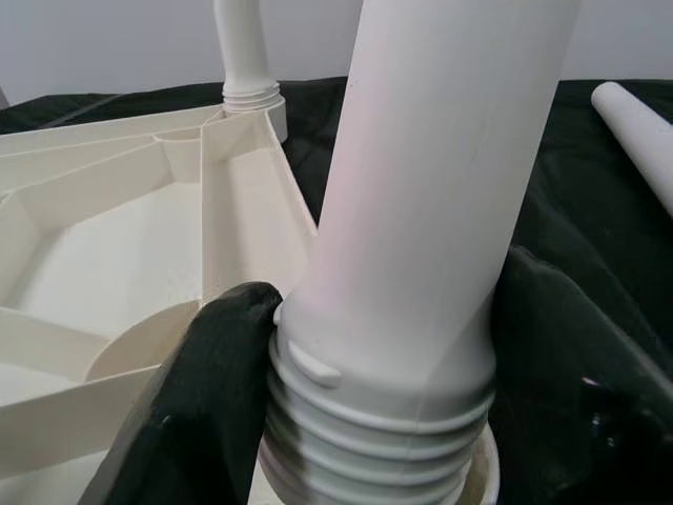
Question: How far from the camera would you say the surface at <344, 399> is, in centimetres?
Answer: about 6.9 centimetres

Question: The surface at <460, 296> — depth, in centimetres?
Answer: about 7.1 centimetres

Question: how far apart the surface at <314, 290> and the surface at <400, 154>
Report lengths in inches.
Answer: about 1.1 inches

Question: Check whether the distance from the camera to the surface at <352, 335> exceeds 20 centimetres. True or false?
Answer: false

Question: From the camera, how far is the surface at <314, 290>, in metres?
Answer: about 0.075 metres

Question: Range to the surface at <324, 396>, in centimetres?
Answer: about 7.0 centimetres

